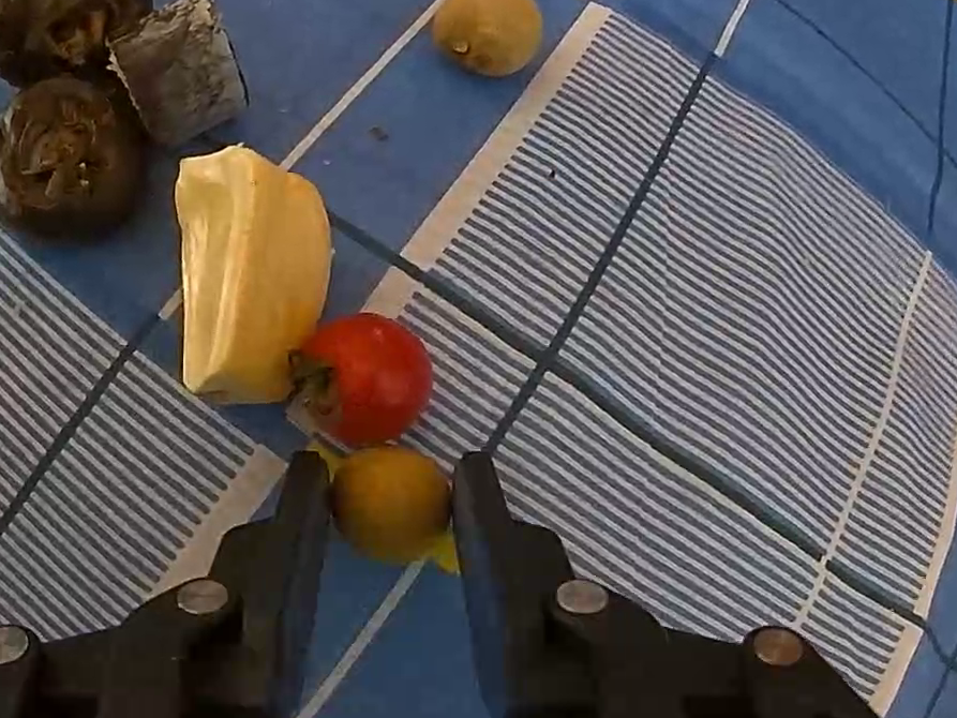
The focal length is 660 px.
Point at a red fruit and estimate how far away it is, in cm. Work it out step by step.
Location: (367, 378)
Endpoints: (293, 381), (432, 381)
Span in the image = 432 - 293 = 139 px
True span ≈ 2.6 cm
Distance from the camera = focal length · true span / span in the image = 660 · 2.6 / 139 = 12.3 cm
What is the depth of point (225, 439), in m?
0.137
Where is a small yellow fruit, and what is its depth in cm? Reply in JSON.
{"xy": [393, 502], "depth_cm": 11.7}
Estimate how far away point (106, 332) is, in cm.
14.3
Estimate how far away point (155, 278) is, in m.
0.148
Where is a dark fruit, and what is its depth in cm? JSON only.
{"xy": [66, 9], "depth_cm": 13.4}
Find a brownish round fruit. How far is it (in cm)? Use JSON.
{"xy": [490, 27], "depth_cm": 15.3}
